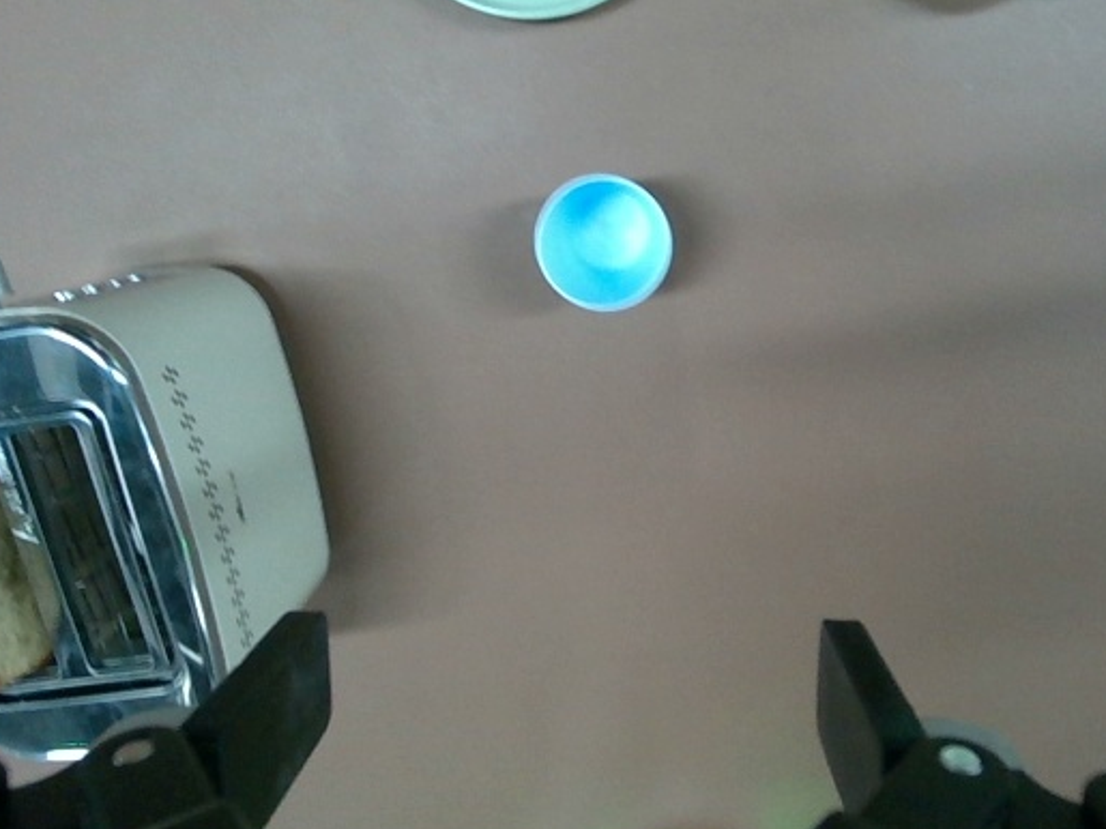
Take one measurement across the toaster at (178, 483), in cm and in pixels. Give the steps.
Real size ≈ 18.0 cm
Endpoints: (2, 507), (312, 466)
Apparent size = √((312 - 2)² + (507 - 466)²) = 313 px
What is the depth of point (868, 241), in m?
0.552
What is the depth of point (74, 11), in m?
0.530
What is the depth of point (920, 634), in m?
0.619
